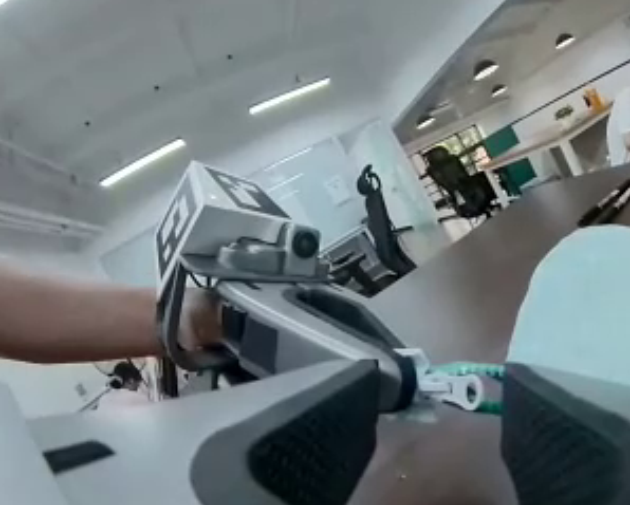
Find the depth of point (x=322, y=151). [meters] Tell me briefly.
Its depth is about 5.41 metres.

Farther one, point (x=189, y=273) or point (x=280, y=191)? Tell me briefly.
I think point (x=280, y=191).

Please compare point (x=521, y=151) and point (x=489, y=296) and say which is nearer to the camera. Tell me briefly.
point (x=489, y=296)

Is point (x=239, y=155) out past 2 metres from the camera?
yes

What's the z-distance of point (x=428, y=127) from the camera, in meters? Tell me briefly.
5.51 metres from the camera.

